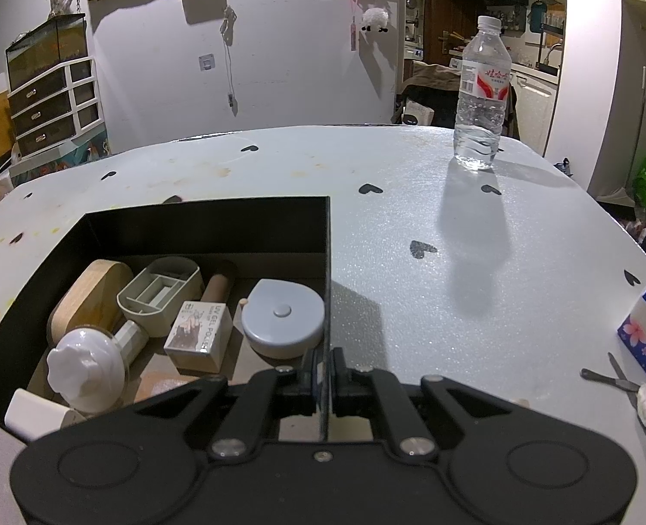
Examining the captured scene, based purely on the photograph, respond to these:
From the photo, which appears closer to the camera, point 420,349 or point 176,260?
point 420,349

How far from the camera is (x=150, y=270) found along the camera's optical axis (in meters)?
0.217

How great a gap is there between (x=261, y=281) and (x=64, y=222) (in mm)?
350

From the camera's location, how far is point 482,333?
7.65 inches

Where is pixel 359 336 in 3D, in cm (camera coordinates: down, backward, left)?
(4.6, -19.7, -2.3)

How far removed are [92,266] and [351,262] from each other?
0.665ft

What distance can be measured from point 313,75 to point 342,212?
0.890 meters

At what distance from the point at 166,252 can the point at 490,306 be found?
9.68 inches

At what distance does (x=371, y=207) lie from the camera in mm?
319

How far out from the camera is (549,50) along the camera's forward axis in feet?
4.849

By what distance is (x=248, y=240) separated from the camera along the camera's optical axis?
0.713ft

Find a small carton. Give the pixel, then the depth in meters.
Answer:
(200,334), 0.171 meters

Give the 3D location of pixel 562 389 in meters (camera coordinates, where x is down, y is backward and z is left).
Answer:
(0.080, -0.153, -0.156)

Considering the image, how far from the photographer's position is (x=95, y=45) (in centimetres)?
76.5

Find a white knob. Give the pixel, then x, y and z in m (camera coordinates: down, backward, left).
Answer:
(86, 369), at (0.053, -0.124, 0.121)

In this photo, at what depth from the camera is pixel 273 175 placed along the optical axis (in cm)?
38.7

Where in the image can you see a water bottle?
(482, 93)

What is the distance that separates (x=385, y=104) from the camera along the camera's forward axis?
3.429 feet

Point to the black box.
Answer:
(324, 278)

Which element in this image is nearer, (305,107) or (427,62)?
(305,107)

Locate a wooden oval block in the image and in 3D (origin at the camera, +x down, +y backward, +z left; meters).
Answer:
(90, 295), at (0.021, -0.174, 0.157)

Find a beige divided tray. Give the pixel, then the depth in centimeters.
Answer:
(159,291), 21.1 centimeters

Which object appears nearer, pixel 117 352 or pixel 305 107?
pixel 117 352
